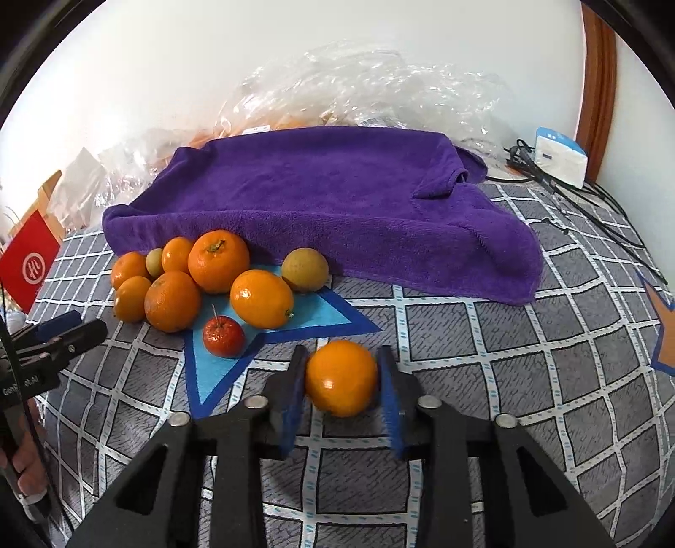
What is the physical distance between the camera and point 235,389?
0.118 metres

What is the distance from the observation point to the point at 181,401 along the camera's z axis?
11.2 cm

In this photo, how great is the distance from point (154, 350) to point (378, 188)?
0.733 feet

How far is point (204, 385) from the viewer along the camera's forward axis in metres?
0.119

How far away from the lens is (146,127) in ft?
1.272

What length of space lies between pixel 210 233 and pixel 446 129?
1.171 feet

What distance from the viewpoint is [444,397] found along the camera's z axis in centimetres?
10.8

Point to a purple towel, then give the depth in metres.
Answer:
(338, 202), 0.213 metres

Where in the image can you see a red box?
(32,261)

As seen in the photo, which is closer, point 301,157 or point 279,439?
point 279,439

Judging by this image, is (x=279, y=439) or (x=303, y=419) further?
(x=303, y=419)

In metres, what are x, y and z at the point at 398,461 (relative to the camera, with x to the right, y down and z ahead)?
(0.024, 0.074, 0.090)

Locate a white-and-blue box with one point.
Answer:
(559,158)

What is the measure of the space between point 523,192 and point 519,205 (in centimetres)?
3.6

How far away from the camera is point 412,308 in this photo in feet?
0.473

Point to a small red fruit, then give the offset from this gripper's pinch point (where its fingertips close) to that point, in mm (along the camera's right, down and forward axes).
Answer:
(224, 335), offset (-62, -11, -6)

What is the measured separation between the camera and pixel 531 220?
7.33 inches

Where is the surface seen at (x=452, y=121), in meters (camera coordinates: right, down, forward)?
(0.167, -0.251, 0.311)

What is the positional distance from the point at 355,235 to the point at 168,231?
151 millimetres

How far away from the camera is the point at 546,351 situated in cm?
11.2

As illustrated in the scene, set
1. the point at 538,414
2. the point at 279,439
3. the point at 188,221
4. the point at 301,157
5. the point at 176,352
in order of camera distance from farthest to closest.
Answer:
the point at 301,157 → the point at 188,221 → the point at 176,352 → the point at 538,414 → the point at 279,439
